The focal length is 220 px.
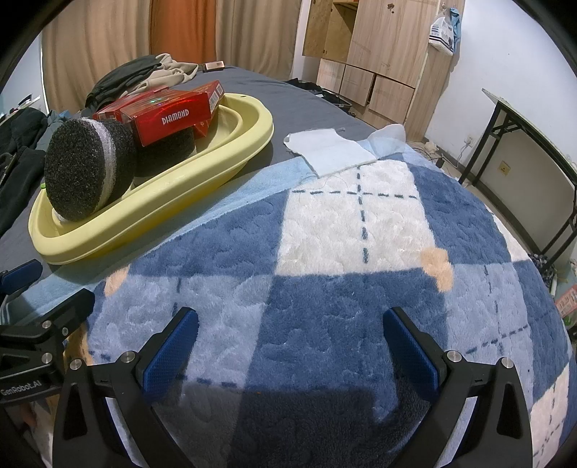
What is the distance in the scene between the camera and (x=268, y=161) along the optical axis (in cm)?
19.1

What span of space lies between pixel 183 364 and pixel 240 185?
0.421 feet

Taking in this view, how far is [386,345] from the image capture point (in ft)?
0.320

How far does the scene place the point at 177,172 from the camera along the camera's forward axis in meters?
0.125

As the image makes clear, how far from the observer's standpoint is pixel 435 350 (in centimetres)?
6.5

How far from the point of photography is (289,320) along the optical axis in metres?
0.107

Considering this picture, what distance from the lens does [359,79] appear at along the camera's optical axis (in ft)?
4.327

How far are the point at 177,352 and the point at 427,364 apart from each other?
3.98 inches

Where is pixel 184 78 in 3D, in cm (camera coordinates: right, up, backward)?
(-28.1, 44.2, -43.0)

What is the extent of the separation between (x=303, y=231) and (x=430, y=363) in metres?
0.103

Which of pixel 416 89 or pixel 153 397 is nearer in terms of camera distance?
pixel 153 397

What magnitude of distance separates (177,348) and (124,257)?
0.079 m

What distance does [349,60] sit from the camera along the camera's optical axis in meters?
1.285

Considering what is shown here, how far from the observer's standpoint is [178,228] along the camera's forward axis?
0.447 feet

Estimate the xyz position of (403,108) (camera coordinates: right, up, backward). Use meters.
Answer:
(0.780, 0.916, -1.177)

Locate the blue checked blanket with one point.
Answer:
[325, 288]

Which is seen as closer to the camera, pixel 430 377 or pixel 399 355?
pixel 430 377

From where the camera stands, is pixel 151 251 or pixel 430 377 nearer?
pixel 430 377
